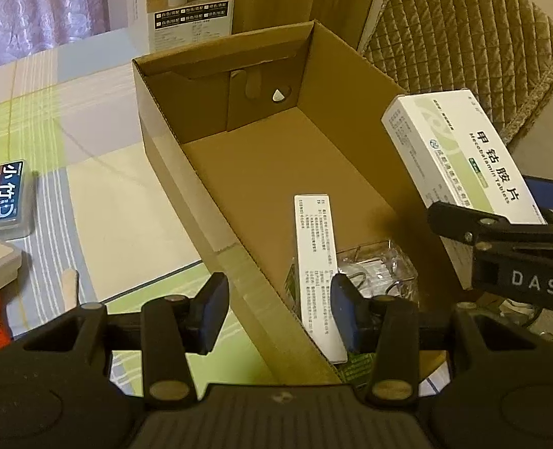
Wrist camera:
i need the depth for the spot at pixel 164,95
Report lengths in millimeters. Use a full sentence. The depth of the spot at pixel 164,95 is 347 mm.
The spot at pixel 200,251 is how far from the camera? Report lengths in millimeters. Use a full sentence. Looking through the camera, the spot at pixel 200,251 is about 336 mm away.
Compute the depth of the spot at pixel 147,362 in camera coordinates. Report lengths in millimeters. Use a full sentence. The estimated depth of the spot at pixel 147,362 from the camera is 72 mm.
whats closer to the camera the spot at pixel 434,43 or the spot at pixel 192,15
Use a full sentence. Comparing the spot at pixel 434,43 with the spot at pixel 192,15, the nearer to the camera is the spot at pixel 192,15.
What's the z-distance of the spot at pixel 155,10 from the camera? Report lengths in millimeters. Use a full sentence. Measured from the camera, the spot at pixel 155,10 is 419 mm away.
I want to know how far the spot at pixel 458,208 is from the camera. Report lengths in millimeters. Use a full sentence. In camera coordinates, the spot at pixel 458,208 has a depth of 180 mm.
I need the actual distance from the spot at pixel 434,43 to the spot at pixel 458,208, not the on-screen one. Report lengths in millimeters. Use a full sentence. A straight line from the spot at pixel 434,43 to the spot at pixel 458,208 would be 648 mm long.
